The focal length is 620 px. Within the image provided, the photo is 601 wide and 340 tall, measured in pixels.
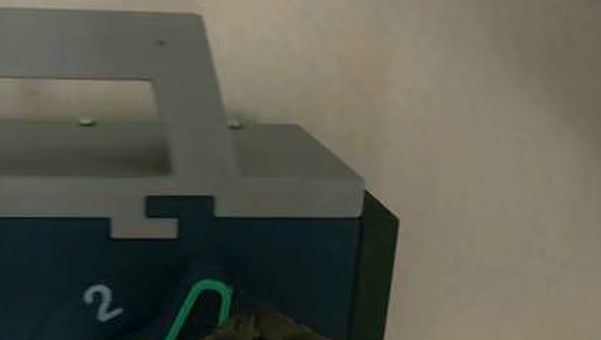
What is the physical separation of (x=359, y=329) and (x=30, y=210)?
0.091 m

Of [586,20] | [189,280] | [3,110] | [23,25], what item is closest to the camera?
[23,25]

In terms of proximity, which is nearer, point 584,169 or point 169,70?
point 169,70

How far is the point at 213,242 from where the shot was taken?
6.00 inches

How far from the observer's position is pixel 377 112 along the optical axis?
0.246 m

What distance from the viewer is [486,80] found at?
0.253 meters

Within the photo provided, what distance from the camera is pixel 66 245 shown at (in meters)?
0.144

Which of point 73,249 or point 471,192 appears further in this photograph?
point 471,192

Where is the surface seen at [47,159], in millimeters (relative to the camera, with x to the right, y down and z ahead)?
(-64, -3, 152)

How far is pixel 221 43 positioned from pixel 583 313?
7.93 inches

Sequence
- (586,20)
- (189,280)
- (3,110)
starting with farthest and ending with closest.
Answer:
1. (586,20)
2. (3,110)
3. (189,280)

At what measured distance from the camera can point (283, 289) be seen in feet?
0.523

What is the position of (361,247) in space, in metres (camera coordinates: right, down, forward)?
(0.015, 0.020, 0.162)

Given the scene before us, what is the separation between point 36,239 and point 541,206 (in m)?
0.209

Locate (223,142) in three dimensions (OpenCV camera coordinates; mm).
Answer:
(-19, -6, 148)

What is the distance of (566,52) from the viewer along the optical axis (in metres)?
0.257

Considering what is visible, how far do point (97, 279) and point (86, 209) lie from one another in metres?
0.018

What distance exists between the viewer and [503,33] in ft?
0.818

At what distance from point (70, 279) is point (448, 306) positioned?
18.0 centimetres

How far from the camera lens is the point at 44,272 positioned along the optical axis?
0.473 feet

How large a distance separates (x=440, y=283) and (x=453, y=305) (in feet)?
0.041

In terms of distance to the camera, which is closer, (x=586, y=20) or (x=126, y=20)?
(x=126, y=20)

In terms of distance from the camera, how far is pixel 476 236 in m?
0.269
